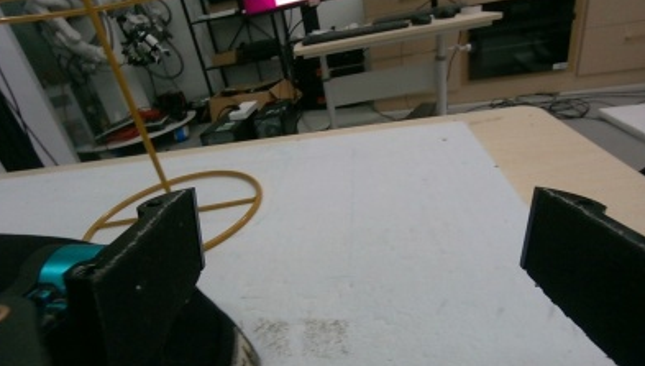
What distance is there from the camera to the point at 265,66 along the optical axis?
3.175 m

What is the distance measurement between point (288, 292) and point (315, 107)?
277.2cm

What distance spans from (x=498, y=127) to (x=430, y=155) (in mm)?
120

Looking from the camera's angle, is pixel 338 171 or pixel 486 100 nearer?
pixel 338 171

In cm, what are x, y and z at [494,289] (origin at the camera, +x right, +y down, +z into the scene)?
(9.2, 5.7, 18.9)

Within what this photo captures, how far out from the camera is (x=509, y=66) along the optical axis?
92.08 inches

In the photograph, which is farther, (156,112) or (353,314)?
(156,112)

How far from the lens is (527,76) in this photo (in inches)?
90.43

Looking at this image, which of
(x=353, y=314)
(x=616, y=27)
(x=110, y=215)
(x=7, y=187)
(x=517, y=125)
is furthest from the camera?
(x=616, y=27)

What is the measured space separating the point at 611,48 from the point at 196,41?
293.3 centimetres

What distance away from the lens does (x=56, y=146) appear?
2.176 metres

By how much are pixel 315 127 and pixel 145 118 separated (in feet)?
4.521

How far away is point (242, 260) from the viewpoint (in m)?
0.251

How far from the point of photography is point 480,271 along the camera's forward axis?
202 millimetres

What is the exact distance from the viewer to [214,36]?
3.293 meters

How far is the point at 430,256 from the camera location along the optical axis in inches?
8.67

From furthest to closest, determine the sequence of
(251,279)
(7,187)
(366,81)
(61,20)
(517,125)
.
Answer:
1. (61,20)
2. (366,81)
3. (7,187)
4. (517,125)
5. (251,279)

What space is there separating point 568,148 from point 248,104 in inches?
66.80

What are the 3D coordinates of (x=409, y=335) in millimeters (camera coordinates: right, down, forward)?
(43, 75, 173)

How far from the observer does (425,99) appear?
2.487m

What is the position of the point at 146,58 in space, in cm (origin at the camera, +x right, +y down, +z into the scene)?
(-136.2, -96.8, 277.0)

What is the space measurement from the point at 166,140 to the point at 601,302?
10.330 ft

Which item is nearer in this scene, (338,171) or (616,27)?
(338,171)
